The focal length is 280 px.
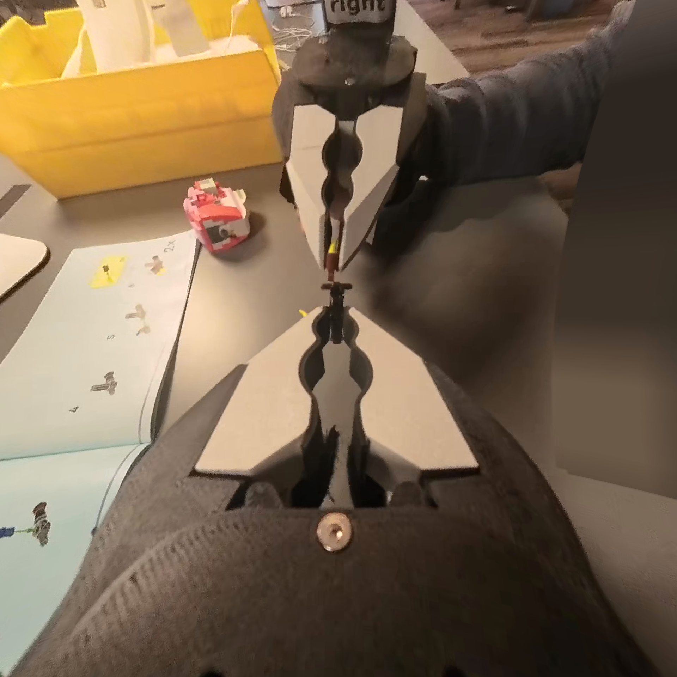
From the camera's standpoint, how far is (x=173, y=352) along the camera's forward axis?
206 millimetres

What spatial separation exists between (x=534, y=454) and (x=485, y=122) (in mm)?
261

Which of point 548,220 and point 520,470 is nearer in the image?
point 520,470

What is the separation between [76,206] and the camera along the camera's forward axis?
0.316 m

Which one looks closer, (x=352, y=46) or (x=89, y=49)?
(x=352, y=46)

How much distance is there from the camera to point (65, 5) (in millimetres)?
2049

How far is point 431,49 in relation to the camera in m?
0.489

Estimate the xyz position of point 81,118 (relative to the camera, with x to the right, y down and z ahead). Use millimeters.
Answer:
(-238, -204, 263)

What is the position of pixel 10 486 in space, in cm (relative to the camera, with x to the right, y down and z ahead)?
(-17.2, 7.7, 14.8)

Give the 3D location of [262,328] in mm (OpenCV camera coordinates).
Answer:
(-57, -8, 213)

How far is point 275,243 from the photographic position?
263 millimetres

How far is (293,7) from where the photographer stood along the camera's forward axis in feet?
2.274

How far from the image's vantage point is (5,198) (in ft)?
1.100

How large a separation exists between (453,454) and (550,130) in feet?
1.062

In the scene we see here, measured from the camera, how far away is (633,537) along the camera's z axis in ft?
0.440

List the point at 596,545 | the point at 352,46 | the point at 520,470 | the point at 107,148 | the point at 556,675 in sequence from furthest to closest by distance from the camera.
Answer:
the point at 107,148 → the point at 352,46 → the point at 596,545 → the point at 520,470 → the point at 556,675

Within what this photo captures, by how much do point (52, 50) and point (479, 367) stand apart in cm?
60.5

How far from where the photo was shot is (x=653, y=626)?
118 millimetres

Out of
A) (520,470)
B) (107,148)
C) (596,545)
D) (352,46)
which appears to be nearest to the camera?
(520,470)

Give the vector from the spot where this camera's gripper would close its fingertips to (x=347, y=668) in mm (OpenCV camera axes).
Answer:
(1, 58, -115)

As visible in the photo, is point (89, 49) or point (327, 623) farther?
point (89, 49)

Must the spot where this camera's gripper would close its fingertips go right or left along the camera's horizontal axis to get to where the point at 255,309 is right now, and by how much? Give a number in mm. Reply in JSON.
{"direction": "left", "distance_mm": 65}

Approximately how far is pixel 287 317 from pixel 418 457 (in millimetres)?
166

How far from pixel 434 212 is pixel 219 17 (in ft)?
1.252

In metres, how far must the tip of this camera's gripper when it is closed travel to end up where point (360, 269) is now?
0.098

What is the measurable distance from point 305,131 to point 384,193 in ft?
0.196

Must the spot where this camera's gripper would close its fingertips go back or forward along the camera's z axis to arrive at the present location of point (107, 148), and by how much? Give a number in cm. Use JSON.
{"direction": "forward", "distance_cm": 13.7}
